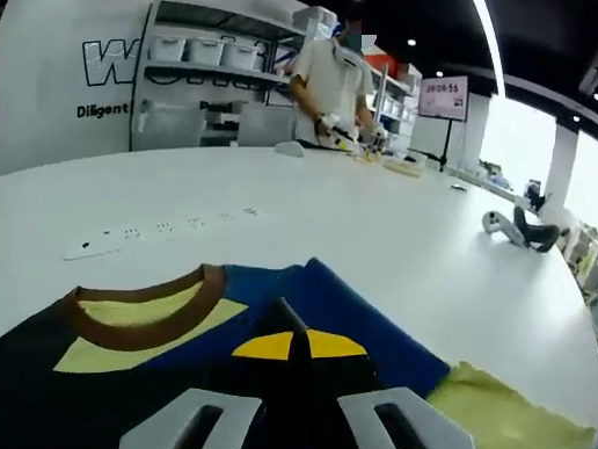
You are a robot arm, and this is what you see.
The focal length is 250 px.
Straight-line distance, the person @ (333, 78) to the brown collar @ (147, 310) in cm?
Around 131.2 cm, point to point.
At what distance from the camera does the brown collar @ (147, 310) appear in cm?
It's 14.4 cm away.
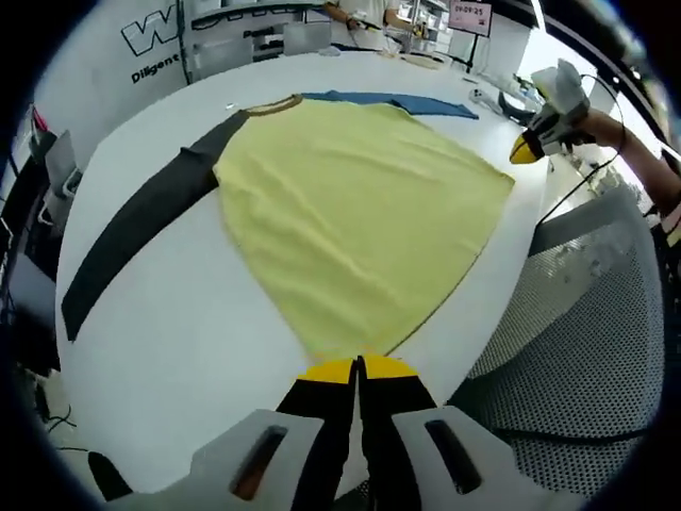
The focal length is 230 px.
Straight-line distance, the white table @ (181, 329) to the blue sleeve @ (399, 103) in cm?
Around 46.9 cm, point to point.
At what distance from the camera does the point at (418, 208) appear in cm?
It's 22.2 cm away.
